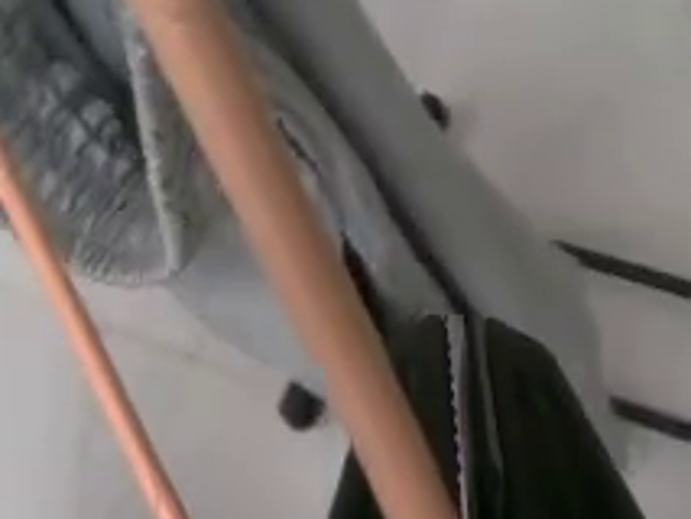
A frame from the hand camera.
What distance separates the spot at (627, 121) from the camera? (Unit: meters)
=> 1.187 m
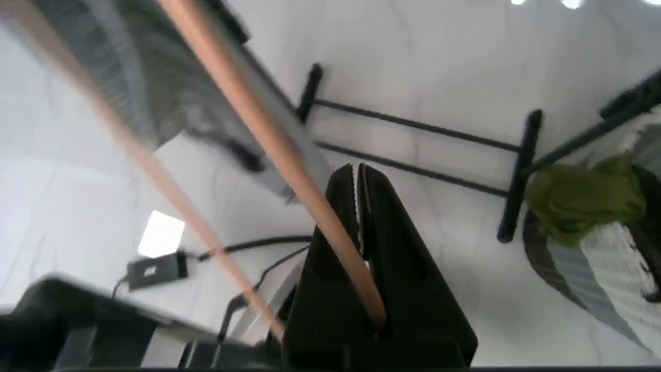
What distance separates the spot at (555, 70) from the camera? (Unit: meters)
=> 1.012 m
